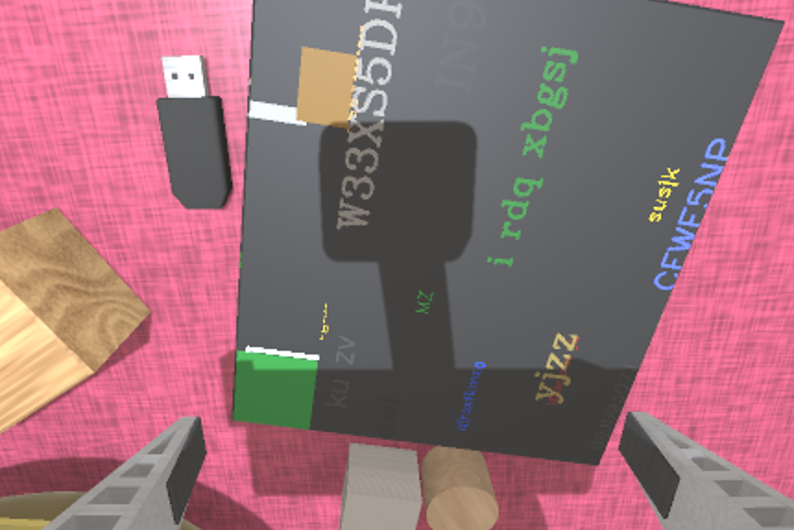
(1) Project the fingertip-to-block seen at (379, 499) vector onto the approach axis: how long is it?
Solution: 6.3 centimetres
(2) Pick whichever of the plug and the box seen at (469, 194) is closer to the fingertips.
Solution: the box
(3) The gripper needs to line up with the block seen at (4, 335); what side-to-side move does that take?
Solution: 11.7 centimetres left
(4) How much should the hand move up or down, in its own frame, to line up with the block seen at (379, 499)?
Solution: 8.5 centimetres down
